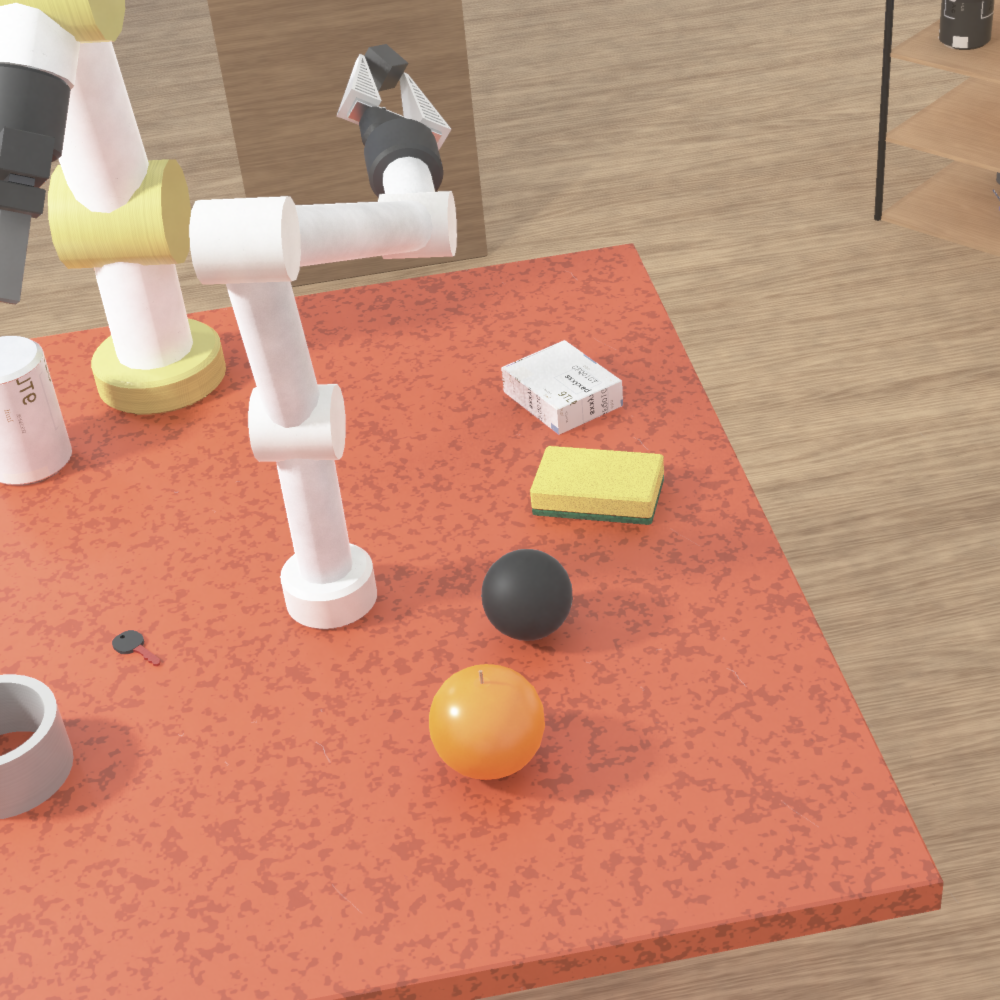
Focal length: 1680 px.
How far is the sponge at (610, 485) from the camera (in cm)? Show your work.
Actual size ≈ 10.2 cm
Opposite edges: (534, 479), (660, 490)
Size in the image = √((660 − 534)² + (490 − 479)²) = 126 px
Depth = focal length × actual size ÷ size in the image = 1680 × 10.2 ÷ 126 = 136.0 cm
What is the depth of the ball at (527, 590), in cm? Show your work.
Actual size ≈ 6.5 cm
Opposite edges: (527, 549), (527, 640)
Size in the image = 640 − 549 = 91 px
Depth = focal length × actual size ÷ size in the image = 1680 × 6.5 ÷ 91 = 120.0 cm
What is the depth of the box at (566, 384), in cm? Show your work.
Actual size ≈ 7.7 cm
Opposite edges: (521, 405), (602, 368)
Size in the image = √((602 − 521)² + (405 − 368)²) = 89 px
Depth = focal length × actual size ÷ size in the image = 1680 × 7.7 ÷ 89 = 145.3 cm
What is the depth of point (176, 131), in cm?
347.9
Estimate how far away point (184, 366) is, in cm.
151.3
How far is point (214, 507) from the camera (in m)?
1.399
